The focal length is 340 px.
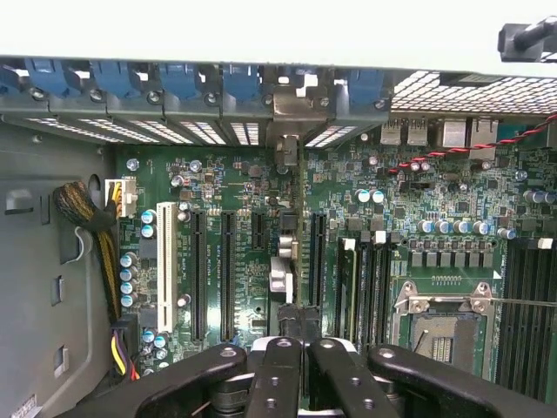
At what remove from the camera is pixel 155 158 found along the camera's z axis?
229mm

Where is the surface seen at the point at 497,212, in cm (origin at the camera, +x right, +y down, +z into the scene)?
(15.8, 0.0, 24.4)

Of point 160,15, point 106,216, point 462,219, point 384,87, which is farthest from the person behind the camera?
point 462,219

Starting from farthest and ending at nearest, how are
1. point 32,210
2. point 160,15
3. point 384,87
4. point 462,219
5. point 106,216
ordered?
point 462,219
point 106,216
point 32,210
point 384,87
point 160,15

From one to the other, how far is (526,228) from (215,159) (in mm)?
226

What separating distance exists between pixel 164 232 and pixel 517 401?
19.7 cm

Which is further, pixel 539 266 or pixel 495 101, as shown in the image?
pixel 539 266

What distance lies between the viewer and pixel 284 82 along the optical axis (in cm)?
12.3

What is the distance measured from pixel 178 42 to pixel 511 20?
0.083m

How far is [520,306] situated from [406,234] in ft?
0.341

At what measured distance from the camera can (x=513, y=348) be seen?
253 mm

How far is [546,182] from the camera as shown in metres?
0.245

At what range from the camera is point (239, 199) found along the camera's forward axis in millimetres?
234

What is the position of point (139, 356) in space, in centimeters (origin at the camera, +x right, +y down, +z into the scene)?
(-9.5, 9.9, 23.5)

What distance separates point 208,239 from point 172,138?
7.5cm

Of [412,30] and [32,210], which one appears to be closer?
[412,30]

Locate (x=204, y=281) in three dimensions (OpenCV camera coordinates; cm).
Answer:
(-5.0, 4.7, 23.7)

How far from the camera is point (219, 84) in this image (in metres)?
0.120

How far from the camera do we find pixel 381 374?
0.097 meters

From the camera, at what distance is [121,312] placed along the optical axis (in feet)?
0.774

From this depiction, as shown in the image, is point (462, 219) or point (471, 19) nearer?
point (471, 19)

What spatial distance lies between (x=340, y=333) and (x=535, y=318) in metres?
0.147

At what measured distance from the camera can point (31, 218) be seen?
0.155 metres
